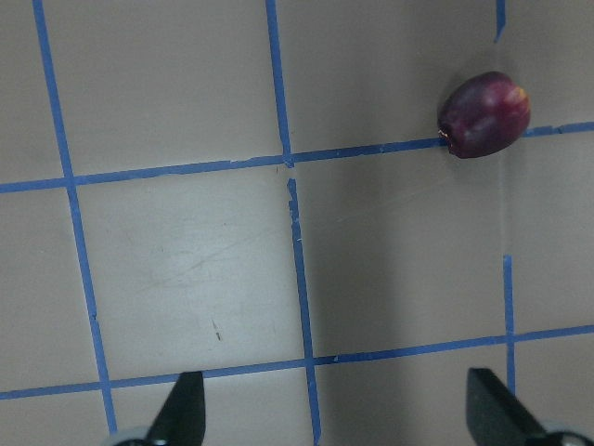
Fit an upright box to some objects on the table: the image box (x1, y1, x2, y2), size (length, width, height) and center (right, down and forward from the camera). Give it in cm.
dark purple plum: [438, 72, 530, 158]; [7.8, 7.4, 6.1]; [18.5, -10.8, 44.1] cm

